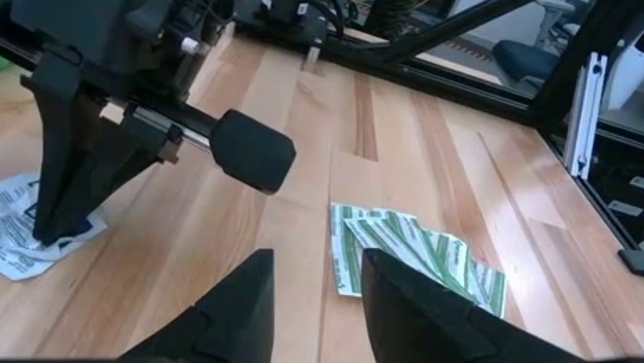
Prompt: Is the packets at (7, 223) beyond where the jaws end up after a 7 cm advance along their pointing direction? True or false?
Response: True

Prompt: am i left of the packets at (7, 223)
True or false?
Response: False

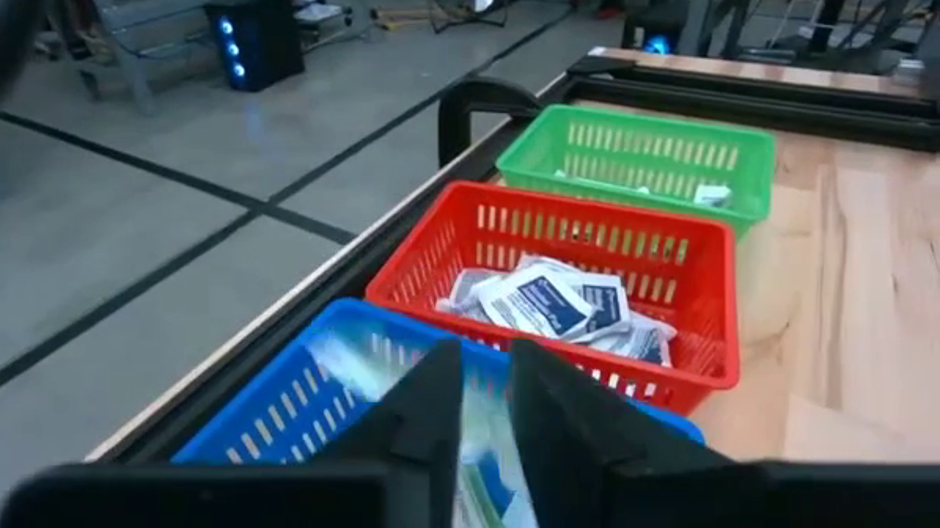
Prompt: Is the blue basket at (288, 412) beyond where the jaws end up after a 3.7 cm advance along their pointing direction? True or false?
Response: True

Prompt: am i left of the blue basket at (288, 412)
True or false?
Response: False

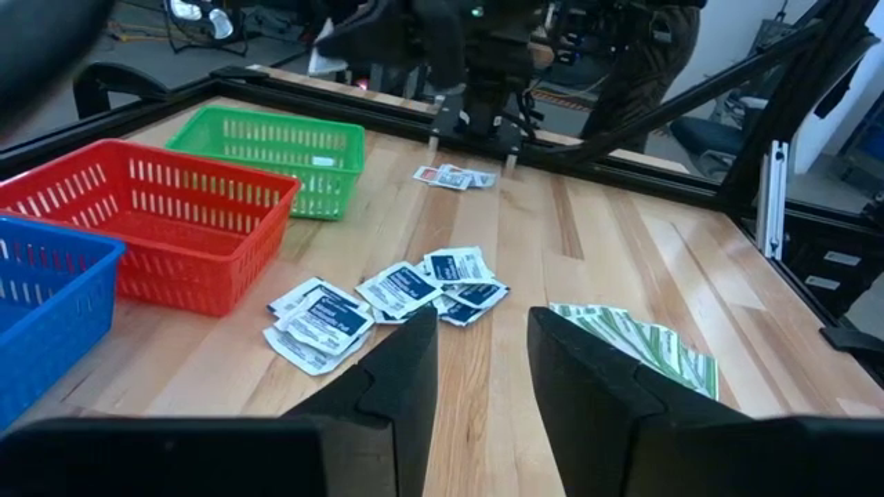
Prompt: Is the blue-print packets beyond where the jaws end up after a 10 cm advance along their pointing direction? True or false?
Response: True

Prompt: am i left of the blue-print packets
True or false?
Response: False

